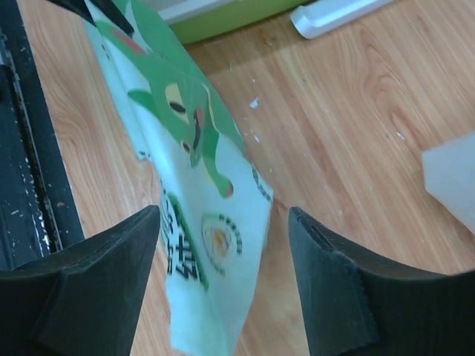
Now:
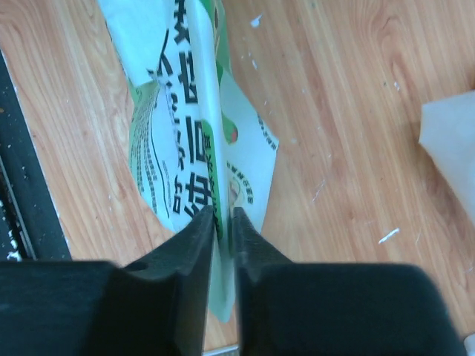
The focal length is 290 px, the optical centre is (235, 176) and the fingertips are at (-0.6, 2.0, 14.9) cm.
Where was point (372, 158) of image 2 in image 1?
[387, 209]
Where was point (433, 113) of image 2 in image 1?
[432, 159]
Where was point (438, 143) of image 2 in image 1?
[443, 190]
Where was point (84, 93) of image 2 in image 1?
[119, 182]
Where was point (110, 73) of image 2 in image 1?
[138, 164]
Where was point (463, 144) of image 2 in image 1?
[465, 189]
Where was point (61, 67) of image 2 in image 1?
[103, 165]
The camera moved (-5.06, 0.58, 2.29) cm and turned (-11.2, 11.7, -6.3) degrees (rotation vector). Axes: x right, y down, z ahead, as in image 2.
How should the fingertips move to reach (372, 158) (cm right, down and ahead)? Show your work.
Match in image 1: (387, 209)
Lens distortion: small
Without the rotation = (387, 209) rotated by (11.2, -11.7, 6.3) degrees = (316, 164)
Parallax in x = 316 - 372 = -56 px
Pixels from centre = 316 - 235 = 81 px
Depth = (focal length * move right - pixels from centre * move ahead) / parallax = (290 * (-5.06) - 81 * 2.29) / (-56) = (-1467.4 - 185.49) / (-56) = -1652.89 / (-56) = 29.5 cm
Right of the camera ~ 14.2 cm
Down from the camera ~ -1.8 cm
From the fingertips = (right, down, depth) - fingertips = (14.2, -1.8, 29.5) - (-0.6, 2.0, 14.9) = (14.8, -3.8, 14.6) cm
Would the fingertips close on that exact spot? no
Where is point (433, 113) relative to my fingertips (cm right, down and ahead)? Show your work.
Match in image 1: (432, 159)
Lens distortion: small
Without the rotation = (432, 159) rotated by (11.2, -11.7, 6.3) degrees = (362, 123)
Parallax in x = 362 - 433 = -71 px
Pixels from centre = 362 - 235 = 127 px
Depth = (focal length * move right - pixels from centre * move ahead) / parallax = (290 * (-5.06) - 127 * 2.29) / (-71) = (-1467.4 - 290.83) / (-71) = -1758.23 / (-71) = 24.8 cm
Right of the camera ~ 17.2 cm
Down from the camera ~ -5.5 cm
From the fingertips = (right, down, depth) - fingertips = (17.2, -5.5, 24.8) - (-0.6, 2.0, 14.9) = (17.8, -7.5, 9.9) cm
Would the fingertips close on that exact spot? no
